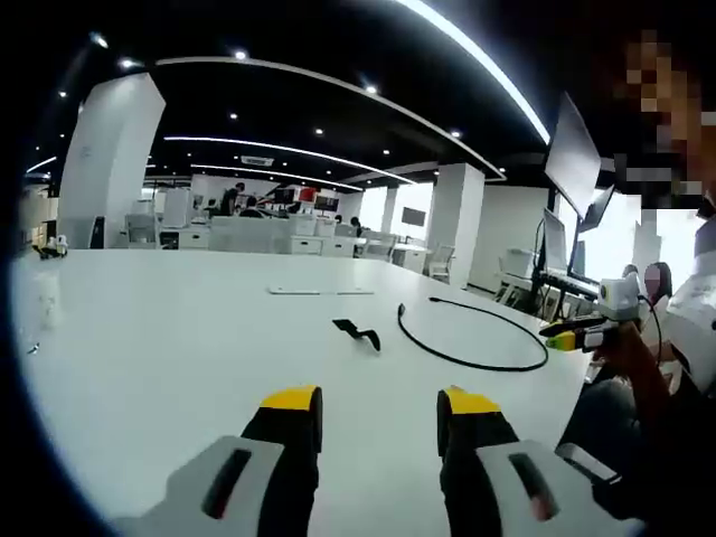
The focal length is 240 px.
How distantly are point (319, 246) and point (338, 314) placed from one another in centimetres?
223.5

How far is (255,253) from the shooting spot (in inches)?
42.29

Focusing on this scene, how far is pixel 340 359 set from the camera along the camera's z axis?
0.313 m

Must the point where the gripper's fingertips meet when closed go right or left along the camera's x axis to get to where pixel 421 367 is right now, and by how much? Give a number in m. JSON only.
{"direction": "right", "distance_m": 0.071}

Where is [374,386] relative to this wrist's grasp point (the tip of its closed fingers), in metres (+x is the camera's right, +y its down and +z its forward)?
(0.002, 0.083, 0.141)

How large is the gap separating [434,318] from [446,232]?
4.190 meters

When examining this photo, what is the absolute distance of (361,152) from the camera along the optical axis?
4794 mm

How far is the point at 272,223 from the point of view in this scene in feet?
3.630

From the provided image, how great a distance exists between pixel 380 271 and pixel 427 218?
182.87 inches

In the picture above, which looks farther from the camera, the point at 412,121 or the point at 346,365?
the point at 412,121

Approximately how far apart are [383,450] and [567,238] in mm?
4946

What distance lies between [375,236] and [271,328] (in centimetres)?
265.5

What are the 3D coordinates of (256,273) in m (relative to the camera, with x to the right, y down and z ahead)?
(-0.370, -0.009, 0.678)

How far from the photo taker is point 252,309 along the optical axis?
416 millimetres

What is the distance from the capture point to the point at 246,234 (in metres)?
1.040

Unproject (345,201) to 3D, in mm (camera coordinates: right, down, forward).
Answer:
(-805, -2054, 6256)

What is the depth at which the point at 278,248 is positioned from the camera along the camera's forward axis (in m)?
1.138

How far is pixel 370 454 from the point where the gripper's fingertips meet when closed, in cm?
11.0

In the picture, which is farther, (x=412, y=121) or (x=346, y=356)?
(x=412, y=121)

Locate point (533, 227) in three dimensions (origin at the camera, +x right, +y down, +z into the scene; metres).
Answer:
(3.285, -1.007, 4.003)

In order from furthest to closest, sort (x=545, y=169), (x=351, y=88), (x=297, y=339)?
1. (x=351, y=88)
2. (x=545, y=169)
3. (x=297, y=339)

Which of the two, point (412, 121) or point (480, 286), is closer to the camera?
point (412, 121)

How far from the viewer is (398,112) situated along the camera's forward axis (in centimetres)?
289.6

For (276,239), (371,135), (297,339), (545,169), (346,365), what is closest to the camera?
(346,365)

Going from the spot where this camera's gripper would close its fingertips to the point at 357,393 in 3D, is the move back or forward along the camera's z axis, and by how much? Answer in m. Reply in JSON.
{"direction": "forward", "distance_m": 0.123}

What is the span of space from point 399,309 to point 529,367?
314 millimetres

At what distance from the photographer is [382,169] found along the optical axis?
224.52 inches
